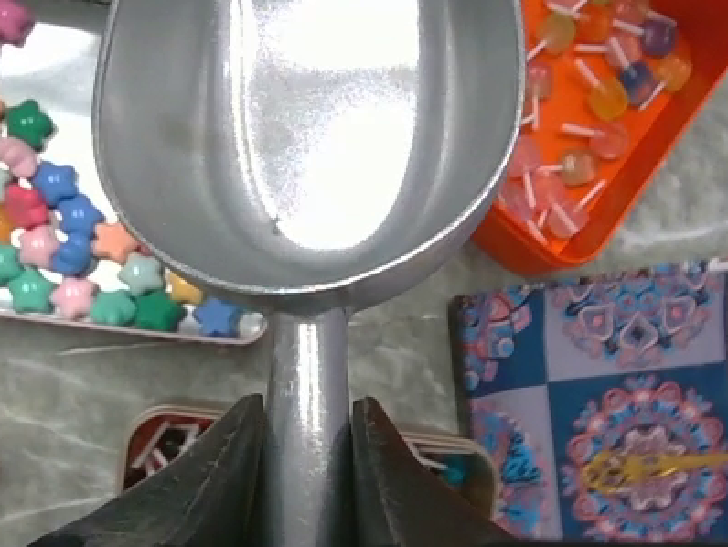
1. Let me know the depth of pixel [727, 132].
0.457m
2. Which would the camera see as farther away: pixel [461, 465] or pixel [710, 117]?
pixel [710, 117]
3. How much more remote from the camera is pixel [688, 6] than pixel [10, 182]?
0.067m
